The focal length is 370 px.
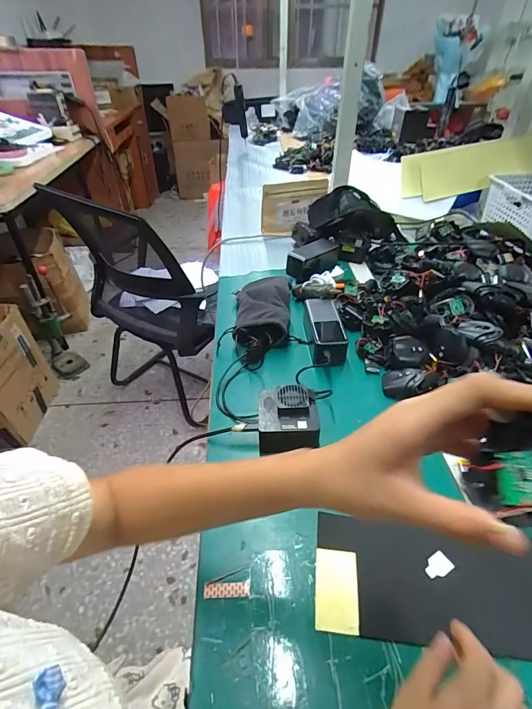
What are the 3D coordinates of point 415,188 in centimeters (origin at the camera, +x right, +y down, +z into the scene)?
(40.1, -44.5, 99.3)

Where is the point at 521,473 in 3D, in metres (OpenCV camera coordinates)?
(0.121, 0.057, 0.175)

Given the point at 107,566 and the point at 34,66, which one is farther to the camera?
the point at 34,66

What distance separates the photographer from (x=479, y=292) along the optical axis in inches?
23.28

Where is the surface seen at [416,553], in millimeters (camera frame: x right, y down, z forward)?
(154, 204, 378)

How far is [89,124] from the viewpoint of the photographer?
195.3 centimetres

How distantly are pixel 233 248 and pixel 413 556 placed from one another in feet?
2.57

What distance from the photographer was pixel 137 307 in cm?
121.8

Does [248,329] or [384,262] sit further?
[384,262]

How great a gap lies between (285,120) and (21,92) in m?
1.35

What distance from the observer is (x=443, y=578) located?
1.187 feet

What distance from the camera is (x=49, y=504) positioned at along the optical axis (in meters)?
0.24

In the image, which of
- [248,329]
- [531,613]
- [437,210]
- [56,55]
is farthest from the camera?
[56,55]

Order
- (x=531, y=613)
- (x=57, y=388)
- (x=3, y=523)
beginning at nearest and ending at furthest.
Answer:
(x=3, y=523), (x=531, y=613), (x=57, y=388)

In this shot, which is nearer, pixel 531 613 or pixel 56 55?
pixel 531 613

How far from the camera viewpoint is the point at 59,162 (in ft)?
5.51

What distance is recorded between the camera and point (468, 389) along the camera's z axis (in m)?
0.19

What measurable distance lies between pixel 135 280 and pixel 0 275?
0.92 metres

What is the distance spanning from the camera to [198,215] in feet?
8.88

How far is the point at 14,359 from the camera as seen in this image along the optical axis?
1.26 meters

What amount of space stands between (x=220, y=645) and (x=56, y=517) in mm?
203

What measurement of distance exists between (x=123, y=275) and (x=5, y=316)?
483mm

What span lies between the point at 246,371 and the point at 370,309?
0.24 metres
